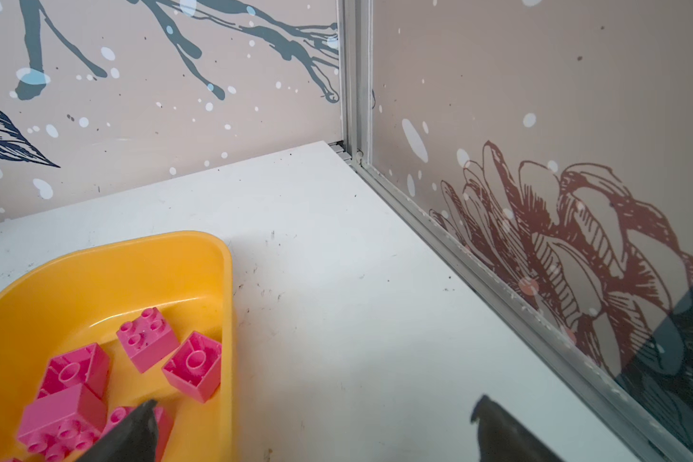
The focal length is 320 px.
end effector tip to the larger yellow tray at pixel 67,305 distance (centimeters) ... 25.2
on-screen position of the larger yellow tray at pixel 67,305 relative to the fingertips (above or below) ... above
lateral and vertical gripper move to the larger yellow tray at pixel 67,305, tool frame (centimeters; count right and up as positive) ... (-19.5, -7.4)
